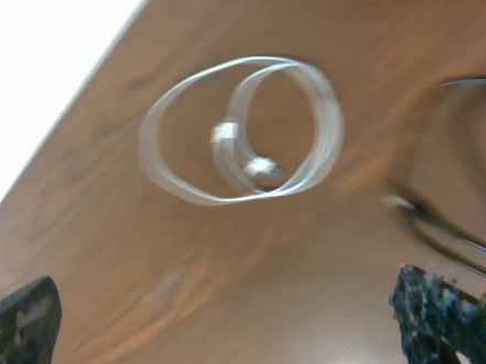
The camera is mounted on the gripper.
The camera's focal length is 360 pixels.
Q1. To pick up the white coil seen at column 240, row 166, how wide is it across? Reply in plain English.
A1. Probably around 15.7 centimeters.

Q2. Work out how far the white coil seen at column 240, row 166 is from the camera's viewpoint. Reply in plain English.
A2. Roughly 39.0 centimeters from the viewpoint.

